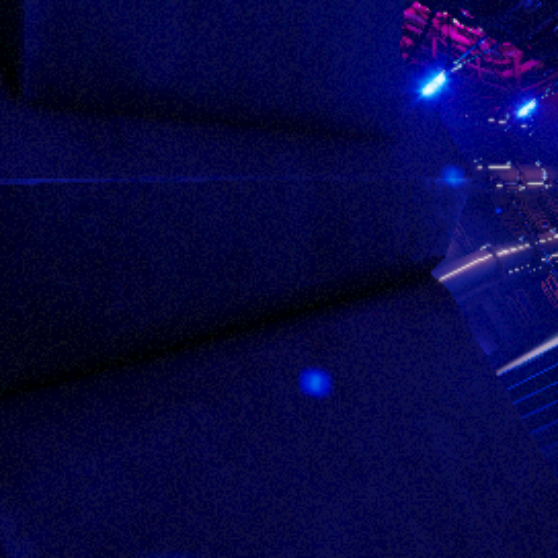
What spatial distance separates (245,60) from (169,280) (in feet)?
2.42

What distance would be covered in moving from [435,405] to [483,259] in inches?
1026

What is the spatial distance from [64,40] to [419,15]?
31736 millimetres

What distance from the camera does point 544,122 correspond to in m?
44.2

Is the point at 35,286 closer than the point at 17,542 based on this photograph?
No

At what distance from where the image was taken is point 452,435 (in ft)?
7.88

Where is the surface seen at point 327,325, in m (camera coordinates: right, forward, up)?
(0.18, 2.27, -0.16)

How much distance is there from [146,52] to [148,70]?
0.15ft

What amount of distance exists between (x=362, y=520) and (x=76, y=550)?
0.83 m

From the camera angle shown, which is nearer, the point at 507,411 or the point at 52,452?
the point at 52,452

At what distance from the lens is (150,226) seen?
171 cm

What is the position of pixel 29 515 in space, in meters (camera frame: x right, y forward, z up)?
(-0.46, 1.38, -0.45)

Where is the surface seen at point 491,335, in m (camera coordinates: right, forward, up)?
(9.31, 27.33, -2.44)

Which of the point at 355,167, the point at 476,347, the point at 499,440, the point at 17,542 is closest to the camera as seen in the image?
the point at 17,542

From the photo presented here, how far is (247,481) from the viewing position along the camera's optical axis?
173cm

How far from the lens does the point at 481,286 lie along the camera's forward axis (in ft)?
87.9

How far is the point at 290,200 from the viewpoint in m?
2.11

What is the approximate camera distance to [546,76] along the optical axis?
35847mm

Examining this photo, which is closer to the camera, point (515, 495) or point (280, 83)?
point (280, 83)

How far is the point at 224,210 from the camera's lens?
1.90 m

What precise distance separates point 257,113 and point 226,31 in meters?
0.27

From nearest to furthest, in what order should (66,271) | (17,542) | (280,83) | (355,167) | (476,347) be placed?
(17,542), (66,271), (280,83), (355,167), (476,347)

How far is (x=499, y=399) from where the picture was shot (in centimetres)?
276
